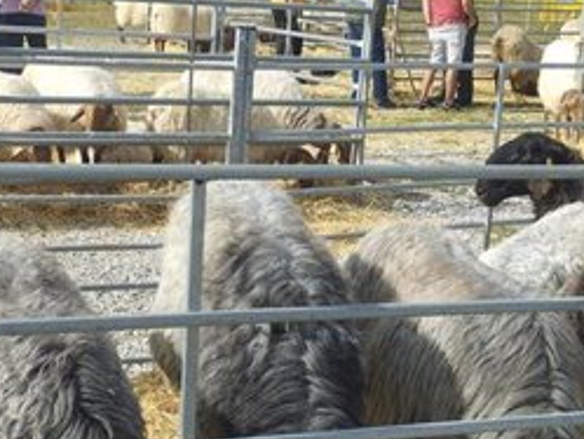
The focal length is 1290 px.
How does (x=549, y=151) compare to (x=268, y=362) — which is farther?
(x=549, y=151)

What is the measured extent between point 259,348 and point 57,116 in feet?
23.3

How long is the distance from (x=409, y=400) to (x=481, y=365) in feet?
1.26

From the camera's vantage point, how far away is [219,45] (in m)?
12.8

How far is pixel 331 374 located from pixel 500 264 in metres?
1.93

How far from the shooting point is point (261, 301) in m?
4.99

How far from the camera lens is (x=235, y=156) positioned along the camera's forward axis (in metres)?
6.69

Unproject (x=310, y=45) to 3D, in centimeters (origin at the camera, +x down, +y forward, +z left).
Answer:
(-322, 2406, -34)

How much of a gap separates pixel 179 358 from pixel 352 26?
1187cm

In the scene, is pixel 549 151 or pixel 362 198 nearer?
pixel 549 151

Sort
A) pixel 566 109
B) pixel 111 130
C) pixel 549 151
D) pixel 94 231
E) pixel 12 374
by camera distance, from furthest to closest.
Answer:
pixel 566 109, pixel 111 130, pixel 94 231, pixel 549 151, pixel 12 374

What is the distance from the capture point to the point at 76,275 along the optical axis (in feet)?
28.6

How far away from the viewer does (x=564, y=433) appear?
4.67 metres

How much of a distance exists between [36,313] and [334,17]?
1888cm

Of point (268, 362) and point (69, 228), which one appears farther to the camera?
point (69, 228)

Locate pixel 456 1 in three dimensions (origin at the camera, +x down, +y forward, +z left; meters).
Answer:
(-2.77, 16.64, -2.08)

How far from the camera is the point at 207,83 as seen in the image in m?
12.6

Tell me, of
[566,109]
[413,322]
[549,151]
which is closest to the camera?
[413,322]

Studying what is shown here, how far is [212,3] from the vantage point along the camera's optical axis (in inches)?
394

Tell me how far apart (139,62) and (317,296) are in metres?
5.31

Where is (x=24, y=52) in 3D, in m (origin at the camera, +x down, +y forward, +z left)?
(-1.20, 9.21, 1.93)

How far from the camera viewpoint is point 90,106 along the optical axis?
11.5 meters

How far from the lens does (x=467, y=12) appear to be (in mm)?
16739
